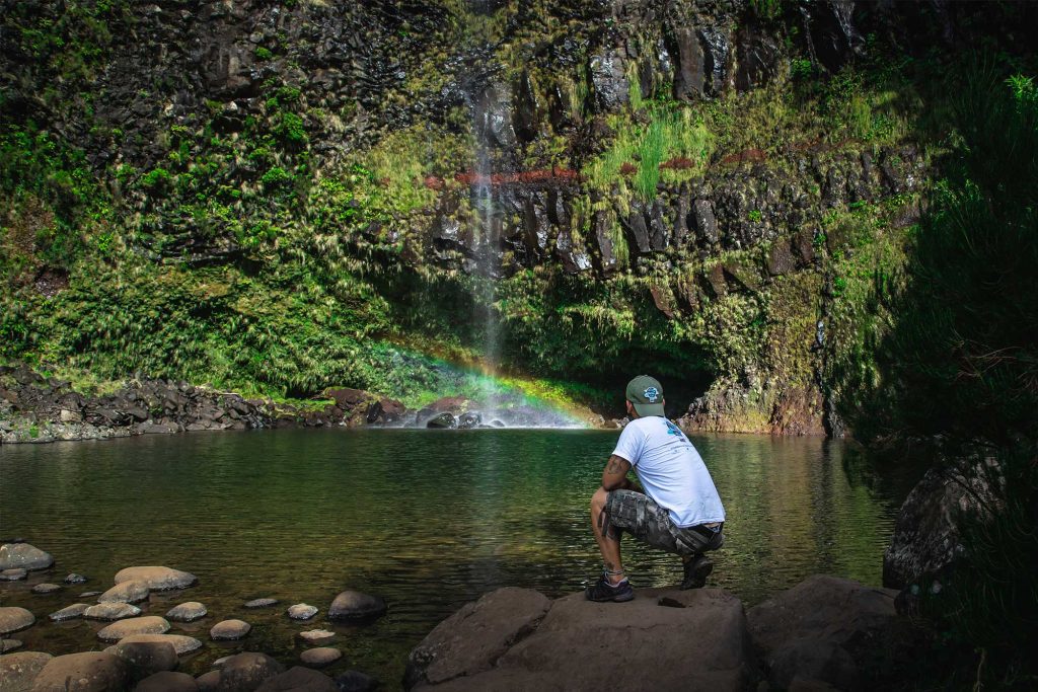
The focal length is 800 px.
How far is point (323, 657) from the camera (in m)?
6.793
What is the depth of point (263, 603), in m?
8.242
